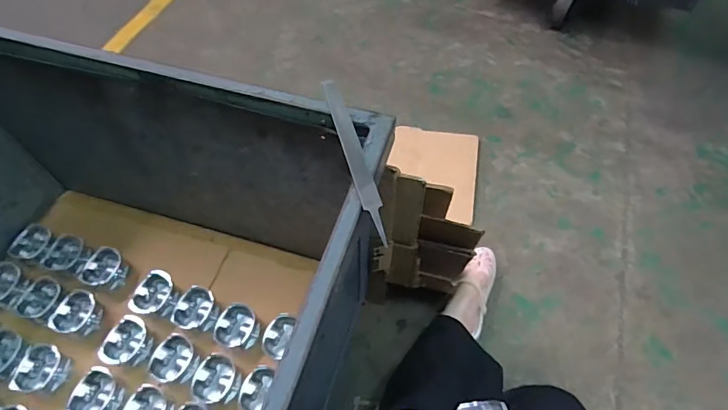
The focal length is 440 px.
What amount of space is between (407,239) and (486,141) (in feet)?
2.355

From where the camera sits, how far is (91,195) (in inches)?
38.13

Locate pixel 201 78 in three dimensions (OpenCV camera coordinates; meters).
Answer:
(-0.211, -0.164, 0.567)

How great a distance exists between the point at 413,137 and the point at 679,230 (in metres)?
0.782

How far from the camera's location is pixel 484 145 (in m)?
1.352

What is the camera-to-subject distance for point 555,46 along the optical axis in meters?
1.590

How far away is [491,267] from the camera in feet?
3.613

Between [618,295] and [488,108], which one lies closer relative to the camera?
[618,295]

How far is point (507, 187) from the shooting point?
1.258 m

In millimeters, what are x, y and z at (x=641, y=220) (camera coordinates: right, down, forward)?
(791, 43, 1247)

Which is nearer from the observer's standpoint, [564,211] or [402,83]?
[564,211]

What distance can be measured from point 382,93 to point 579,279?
824 millimetres

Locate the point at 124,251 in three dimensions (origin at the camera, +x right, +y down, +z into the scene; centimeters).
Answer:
(-50.0, 9.6, 91.1)

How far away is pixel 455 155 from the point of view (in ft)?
4.159

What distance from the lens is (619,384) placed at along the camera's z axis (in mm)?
1006

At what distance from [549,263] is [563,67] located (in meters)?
0.811

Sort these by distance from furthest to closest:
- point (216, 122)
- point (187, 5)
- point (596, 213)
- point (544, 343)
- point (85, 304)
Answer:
1. point (187, 5)
2. point (596, 213)
3. point (544, 343)
4. point (85, 304)
5. point (216, 122)

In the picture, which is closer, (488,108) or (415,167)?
(415,167)

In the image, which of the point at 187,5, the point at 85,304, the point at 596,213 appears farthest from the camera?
the point at 187,5

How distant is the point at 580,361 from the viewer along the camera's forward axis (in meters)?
1.036

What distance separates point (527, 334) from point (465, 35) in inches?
41.87

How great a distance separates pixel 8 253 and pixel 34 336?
0.535ft

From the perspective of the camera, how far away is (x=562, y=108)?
1450 mm
